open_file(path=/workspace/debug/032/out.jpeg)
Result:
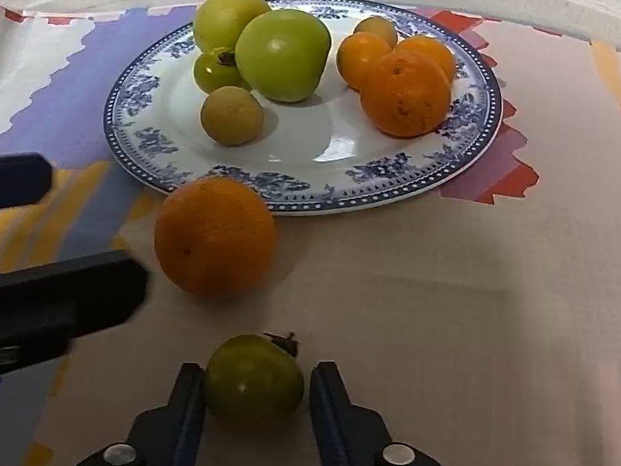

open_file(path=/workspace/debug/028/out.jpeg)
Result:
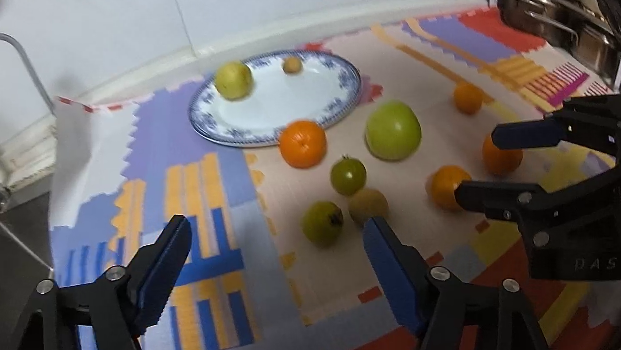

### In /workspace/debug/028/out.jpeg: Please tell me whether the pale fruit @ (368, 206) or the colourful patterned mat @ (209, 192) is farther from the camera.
Probably the colourful patterned mat.

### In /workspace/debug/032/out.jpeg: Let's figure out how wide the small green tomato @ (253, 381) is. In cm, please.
The small green tomato @ (253, 381): about 2.7 cm.

